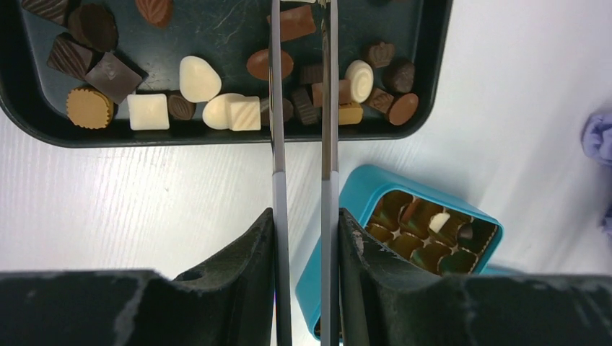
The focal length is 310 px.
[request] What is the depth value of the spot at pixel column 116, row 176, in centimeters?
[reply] 26.2 cm.
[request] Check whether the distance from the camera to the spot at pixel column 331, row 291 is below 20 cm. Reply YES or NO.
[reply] YES.
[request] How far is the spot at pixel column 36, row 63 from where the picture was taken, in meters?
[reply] 0.219 m.
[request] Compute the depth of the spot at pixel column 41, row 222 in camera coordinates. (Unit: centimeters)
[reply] 25.7 cm.
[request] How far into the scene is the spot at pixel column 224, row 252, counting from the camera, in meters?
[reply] 0.092 m.
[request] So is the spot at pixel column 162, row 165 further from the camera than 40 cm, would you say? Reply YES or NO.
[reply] NO.
